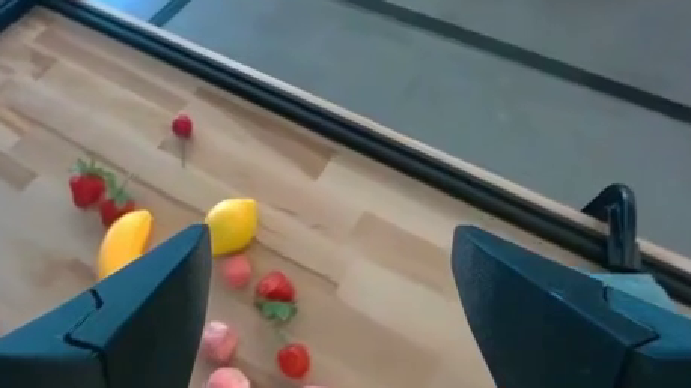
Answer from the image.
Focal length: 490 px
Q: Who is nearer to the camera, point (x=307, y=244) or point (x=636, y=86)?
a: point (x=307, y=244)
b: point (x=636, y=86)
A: a
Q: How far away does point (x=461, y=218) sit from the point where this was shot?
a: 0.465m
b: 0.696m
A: a
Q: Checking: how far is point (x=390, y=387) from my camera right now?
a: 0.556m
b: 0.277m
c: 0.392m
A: c
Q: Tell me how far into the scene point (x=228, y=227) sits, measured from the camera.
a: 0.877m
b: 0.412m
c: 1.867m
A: b
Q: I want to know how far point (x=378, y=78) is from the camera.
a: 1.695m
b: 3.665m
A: a
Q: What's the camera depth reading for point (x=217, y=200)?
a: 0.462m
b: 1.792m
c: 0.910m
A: a
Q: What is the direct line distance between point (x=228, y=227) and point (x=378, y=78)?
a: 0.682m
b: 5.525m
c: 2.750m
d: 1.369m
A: d
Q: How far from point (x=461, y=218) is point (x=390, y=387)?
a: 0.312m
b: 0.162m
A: b
